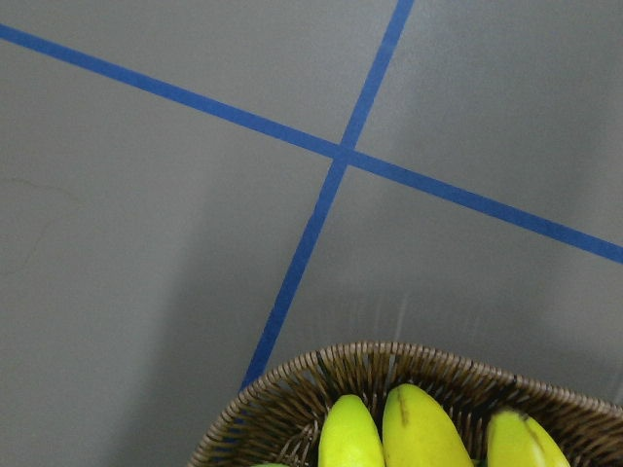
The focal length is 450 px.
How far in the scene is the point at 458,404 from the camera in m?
0.224

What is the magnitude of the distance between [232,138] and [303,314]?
125 mm

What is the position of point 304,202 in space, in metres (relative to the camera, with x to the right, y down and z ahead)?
(-0.005, -0.019, 0.292)

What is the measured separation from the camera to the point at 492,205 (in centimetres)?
28.4

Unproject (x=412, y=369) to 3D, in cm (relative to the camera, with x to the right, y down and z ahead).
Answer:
(4.9, 6.8, 22.1)

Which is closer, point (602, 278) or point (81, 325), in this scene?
point (602, 278)

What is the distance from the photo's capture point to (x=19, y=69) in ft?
1.018

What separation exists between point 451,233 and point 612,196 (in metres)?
0.102

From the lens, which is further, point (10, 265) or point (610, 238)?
point (10, 265)

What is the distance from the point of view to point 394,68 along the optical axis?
0.961 ft

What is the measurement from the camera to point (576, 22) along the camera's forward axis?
28.6cm

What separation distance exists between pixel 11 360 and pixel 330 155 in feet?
0.832

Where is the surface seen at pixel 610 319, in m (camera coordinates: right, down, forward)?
(0.185, 0.054, 0.276)

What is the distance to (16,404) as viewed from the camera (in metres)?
0.298

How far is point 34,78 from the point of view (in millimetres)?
309

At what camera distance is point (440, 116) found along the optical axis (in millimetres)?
289

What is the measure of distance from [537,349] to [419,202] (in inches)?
4.60

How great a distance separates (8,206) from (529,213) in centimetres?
34.5

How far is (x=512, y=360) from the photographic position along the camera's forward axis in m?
0.279

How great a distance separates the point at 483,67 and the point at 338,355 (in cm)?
20.4
